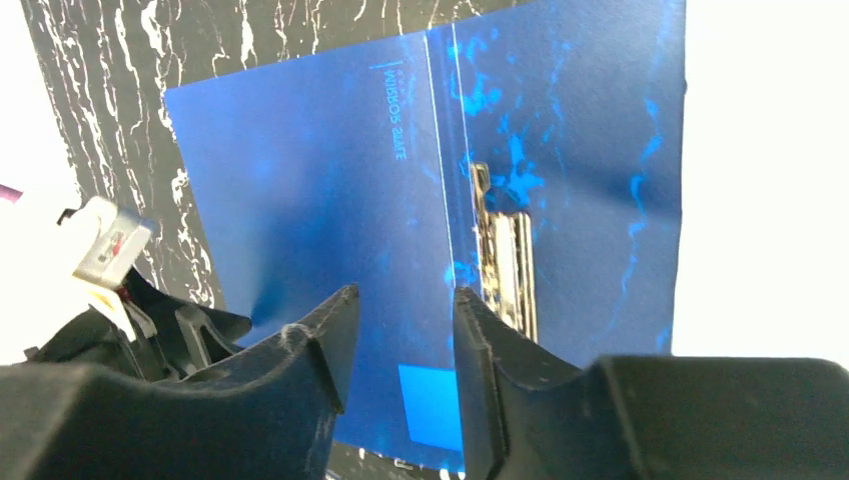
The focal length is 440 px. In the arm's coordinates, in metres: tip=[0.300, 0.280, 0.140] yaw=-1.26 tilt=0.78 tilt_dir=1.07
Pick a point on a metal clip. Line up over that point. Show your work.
Metal clip: pixel (505, 249)
Spot straight below the gripper: (528, 215)
Error right in the picture ≈ -0.011 m
Error up in the picture ≈ -0.021 m
Picture right, in the arm's axes = (cos(yaw), sin(yaw)) = (cos(-1.26), sin(-1.26)) = (0.306, -0.952)
Picture up, in the arm's axes = (-sin(yaw), cos(yaw)) = (0.952, 0.306)
Move = error right × picture right + error up × picture up = -0.011 × (0.306, -0.952) + (-0.021) × (0.952, 0.306) = (-0.023, 0.004) m
Target = tip + move = (0.300, 0.280) + (-0.023, 0.004) = (0.277, 0.284) m
Distance to move = √((-0.023)² + 0.004²) = 0.023 m
Lined up to begin with (within 0.02 m)? 0.023 ≥ 0.02, so no
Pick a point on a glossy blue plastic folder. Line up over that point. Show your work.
Glossy blue plastic folder: pixel (331, 140)
Spot straight below the gripper: (528, 215)
Error right in the picture ≈ -0.143 m
Error up in the picture ≈ 0.034 m
Picture right, in the arm's axes = (cos(yaw), sin(yaw)) = (cos(-1.26), sin(-1.26)) = (0.306, -0.952)
Picture up, in the arm's axes = (-sin(yaw), cos(yaw)) = (0.952, 0.306)
Move = error right × picture right + error up × picture up = -0.143 × (0.306, -0.952) + 0.034 × (0.952, 0.306) = (-0.011, 0.147) m
Target = tip + move = (0.300, 0.280) + (-0.011, 0.147) = (0.289, 0.427) m
Distance to move = √((-0.011)² + 0.147²) = 0.147 m
Lined up to begin with (within 0.02 m)? 0.147 ≥ 0.02, so no
